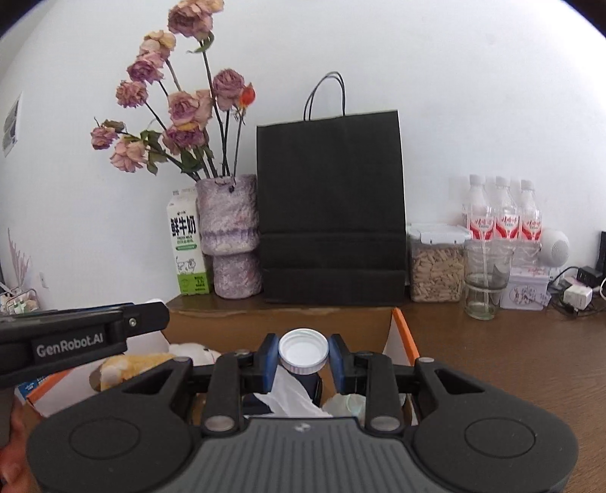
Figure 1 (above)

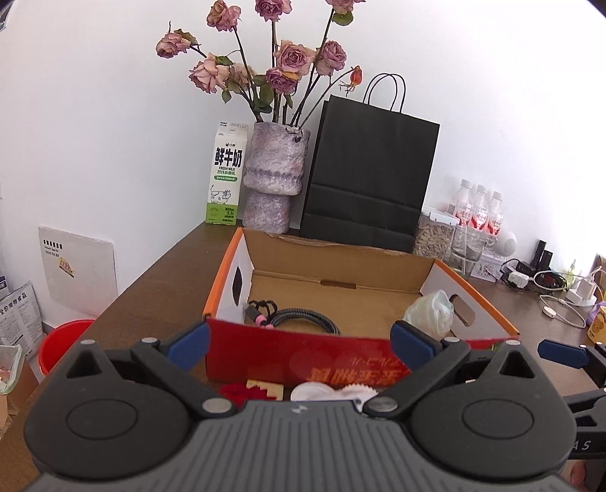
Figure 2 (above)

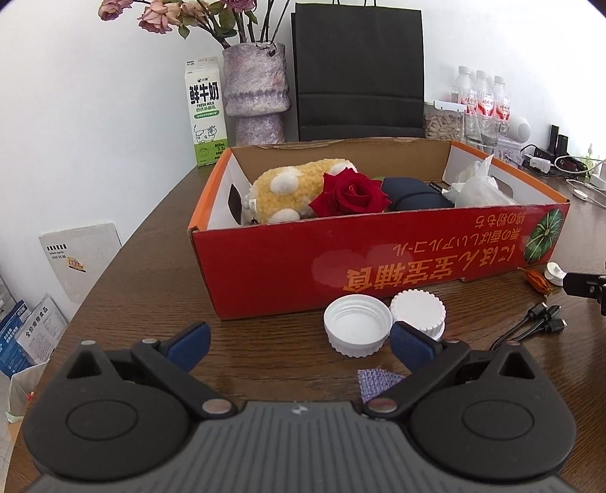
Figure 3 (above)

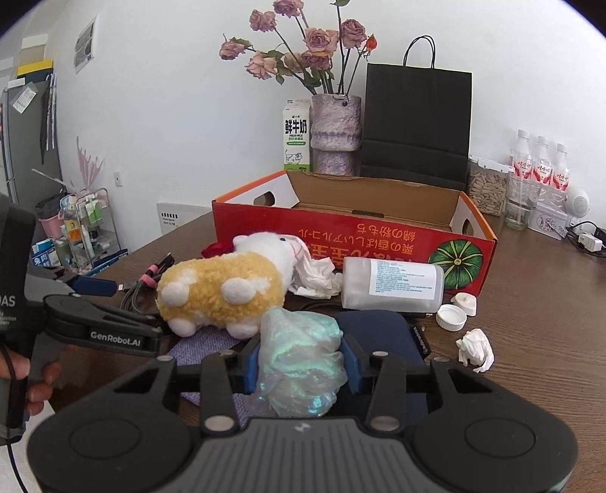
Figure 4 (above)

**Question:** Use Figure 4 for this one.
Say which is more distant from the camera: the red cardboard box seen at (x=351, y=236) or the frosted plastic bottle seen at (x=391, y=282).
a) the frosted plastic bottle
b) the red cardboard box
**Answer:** b)

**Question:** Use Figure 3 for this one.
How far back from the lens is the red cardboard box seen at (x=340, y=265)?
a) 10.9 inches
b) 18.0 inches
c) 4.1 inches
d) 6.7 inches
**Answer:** d)

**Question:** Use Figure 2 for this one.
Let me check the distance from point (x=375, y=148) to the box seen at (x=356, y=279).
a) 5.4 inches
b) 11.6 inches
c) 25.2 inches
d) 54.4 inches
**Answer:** b)

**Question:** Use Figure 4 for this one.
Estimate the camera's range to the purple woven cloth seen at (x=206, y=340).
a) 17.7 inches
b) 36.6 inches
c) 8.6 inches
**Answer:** c)

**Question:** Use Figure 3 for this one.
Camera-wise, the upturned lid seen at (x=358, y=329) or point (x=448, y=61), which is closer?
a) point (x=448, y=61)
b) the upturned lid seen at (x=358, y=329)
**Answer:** b)

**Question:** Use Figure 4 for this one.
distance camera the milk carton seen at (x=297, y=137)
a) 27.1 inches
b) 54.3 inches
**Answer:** a)

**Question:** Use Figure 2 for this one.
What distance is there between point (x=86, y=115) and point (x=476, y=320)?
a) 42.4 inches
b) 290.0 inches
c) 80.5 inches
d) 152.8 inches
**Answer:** a)

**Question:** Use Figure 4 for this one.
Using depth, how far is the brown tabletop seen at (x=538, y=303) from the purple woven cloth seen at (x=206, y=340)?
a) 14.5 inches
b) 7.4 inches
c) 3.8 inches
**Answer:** a)

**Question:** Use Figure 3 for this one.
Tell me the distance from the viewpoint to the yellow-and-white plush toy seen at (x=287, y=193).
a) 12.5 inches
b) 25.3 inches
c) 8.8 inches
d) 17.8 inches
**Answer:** c)

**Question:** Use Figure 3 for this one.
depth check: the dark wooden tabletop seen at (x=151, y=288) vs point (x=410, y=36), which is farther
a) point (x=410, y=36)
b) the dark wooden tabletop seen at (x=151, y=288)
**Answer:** a)

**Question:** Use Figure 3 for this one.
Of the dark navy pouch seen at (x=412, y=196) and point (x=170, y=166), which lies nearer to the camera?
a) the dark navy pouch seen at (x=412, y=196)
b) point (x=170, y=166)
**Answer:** a)

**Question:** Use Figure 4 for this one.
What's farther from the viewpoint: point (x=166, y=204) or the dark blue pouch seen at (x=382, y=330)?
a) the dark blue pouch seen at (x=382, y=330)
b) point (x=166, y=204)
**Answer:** b)

